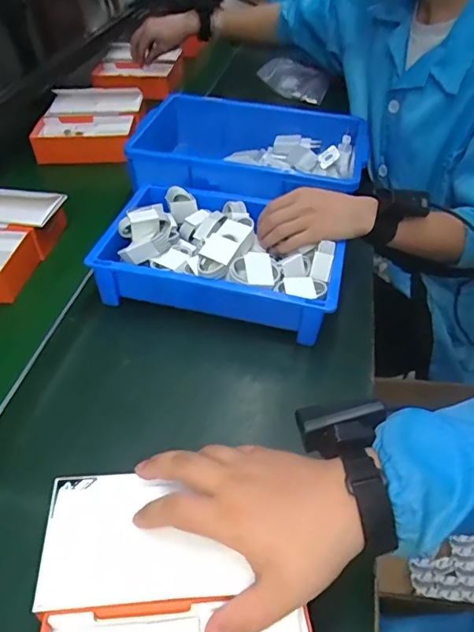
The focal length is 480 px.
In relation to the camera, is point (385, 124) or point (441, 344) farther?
point (441, 344)

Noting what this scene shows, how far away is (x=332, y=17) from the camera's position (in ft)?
2.997

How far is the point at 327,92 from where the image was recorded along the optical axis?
3.740ft

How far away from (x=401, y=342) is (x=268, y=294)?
514 mm

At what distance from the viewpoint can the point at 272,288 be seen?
57.4 centimetres

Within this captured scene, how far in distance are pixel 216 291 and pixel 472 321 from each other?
0.591 m

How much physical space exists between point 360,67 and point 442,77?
0.658 feet

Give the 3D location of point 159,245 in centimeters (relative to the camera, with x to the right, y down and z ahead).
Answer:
(-10.0, -9.1, 62.2)

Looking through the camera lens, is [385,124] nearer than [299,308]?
No

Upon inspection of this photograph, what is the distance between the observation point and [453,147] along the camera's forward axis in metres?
0.702

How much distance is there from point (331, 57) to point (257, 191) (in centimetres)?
42.3

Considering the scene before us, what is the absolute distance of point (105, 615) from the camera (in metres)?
0.340

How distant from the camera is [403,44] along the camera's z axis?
0.731 meters

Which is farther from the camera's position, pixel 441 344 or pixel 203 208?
pixel 441 344

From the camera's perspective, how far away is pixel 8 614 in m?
0.390

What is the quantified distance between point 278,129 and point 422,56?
0.279m

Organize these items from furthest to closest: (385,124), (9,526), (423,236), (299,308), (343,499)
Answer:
(385,124)
(423,236)
(299,308)
(9,526)
(343,499)

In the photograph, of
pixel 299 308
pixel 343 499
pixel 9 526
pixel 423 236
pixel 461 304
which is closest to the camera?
pixel 343 499

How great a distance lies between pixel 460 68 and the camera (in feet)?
2.147

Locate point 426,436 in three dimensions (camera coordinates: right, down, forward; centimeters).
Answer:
(13.8, 8.7, 35.0)

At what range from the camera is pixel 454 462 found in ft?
1.102

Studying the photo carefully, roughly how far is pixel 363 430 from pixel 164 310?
33.6cm

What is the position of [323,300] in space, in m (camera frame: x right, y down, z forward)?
(0.100, -0.018, 0.560)
